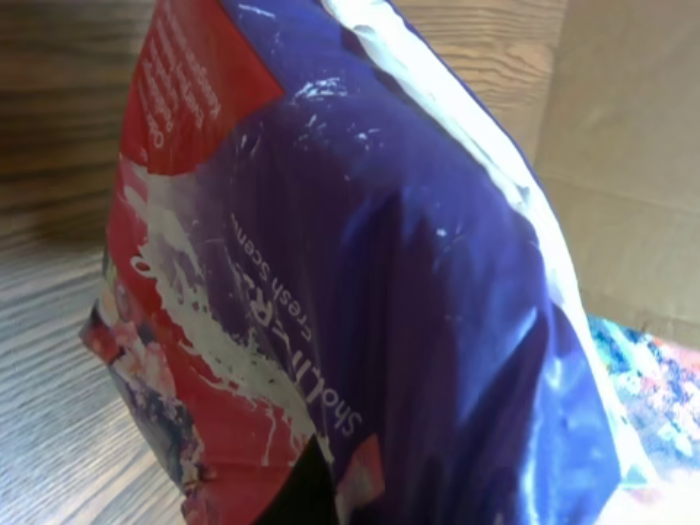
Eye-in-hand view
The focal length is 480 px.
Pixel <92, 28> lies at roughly 14.9 cm from the camera.
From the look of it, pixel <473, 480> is 6.2 cm from the camera.
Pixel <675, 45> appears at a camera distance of 57.6 cm.
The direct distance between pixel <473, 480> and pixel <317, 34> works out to 9.7 cm.
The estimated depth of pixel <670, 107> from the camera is 59.9 cm.
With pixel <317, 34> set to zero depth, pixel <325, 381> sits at -2.9 cm.
